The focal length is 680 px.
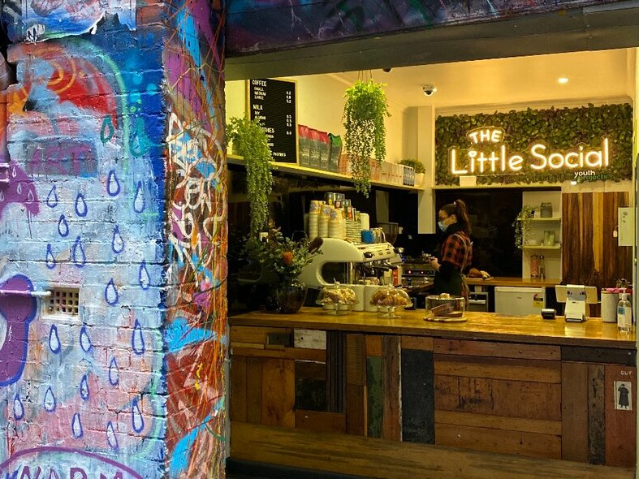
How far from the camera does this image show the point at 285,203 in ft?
19.9

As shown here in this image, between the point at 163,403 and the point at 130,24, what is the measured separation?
1.45m

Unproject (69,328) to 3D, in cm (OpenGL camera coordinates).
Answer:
(-100, -36, -271)

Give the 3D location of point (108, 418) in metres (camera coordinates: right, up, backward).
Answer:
(-0.82, -0.70, -2.65)

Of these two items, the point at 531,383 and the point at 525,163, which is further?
the point at 525,163

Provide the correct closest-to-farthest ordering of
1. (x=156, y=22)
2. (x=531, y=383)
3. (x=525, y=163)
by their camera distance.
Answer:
1. (x=156, y=22)
2. (x=531, y=383)
3. (x=525, y=163)

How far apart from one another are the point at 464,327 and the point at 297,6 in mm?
2477

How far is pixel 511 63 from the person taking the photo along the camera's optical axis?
23.4 ft

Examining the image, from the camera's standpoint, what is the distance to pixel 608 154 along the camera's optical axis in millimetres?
8931

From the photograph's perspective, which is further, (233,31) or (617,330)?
(617,330)

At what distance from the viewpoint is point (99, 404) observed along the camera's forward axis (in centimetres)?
267

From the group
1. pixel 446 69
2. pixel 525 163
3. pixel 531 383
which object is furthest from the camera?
pixel 525 163

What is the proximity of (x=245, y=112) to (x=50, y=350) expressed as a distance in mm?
3015

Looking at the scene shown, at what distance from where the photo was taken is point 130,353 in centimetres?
261

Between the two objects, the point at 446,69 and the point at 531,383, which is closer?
the point at 531,383

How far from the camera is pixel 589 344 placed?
3.98 m

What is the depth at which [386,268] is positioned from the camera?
657cm

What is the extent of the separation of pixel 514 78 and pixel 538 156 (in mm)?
1761

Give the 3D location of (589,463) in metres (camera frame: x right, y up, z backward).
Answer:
(1.57, -1.30, -3.98)

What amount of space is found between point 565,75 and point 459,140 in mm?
2172

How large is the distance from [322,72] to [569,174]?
6866 mm

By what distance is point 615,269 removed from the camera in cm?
838

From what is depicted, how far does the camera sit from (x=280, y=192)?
5.98 metres
